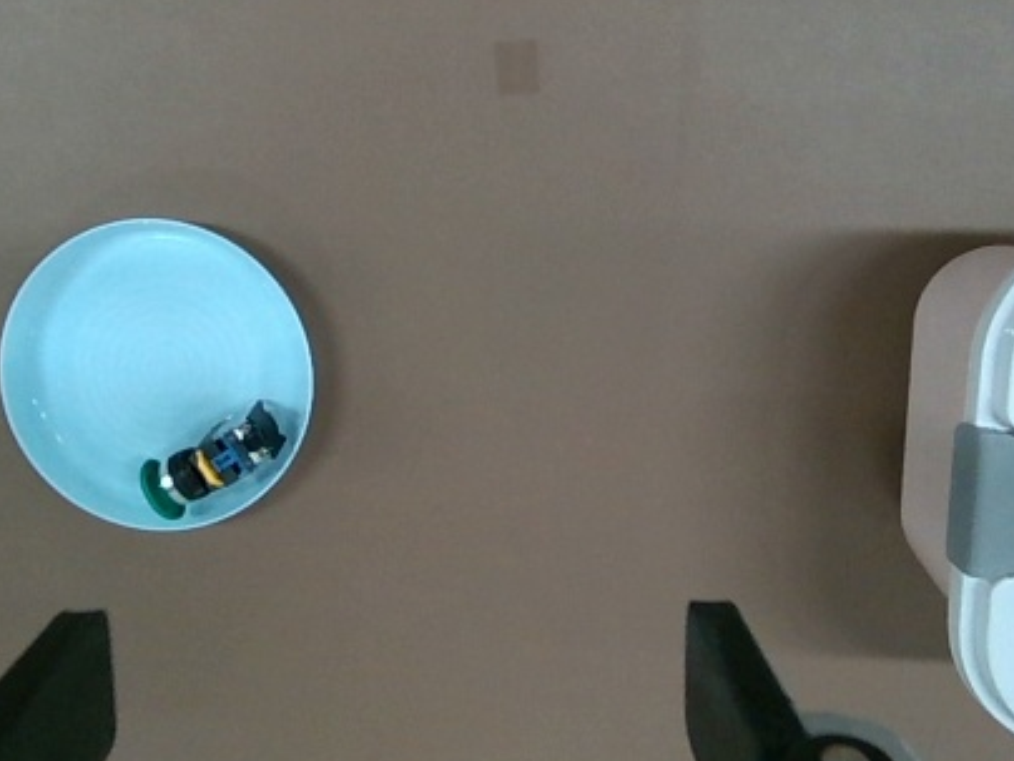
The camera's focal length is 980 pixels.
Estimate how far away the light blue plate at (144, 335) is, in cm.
57.7
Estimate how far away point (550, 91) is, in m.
0.549
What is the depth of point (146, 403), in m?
0.581
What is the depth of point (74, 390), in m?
0.582
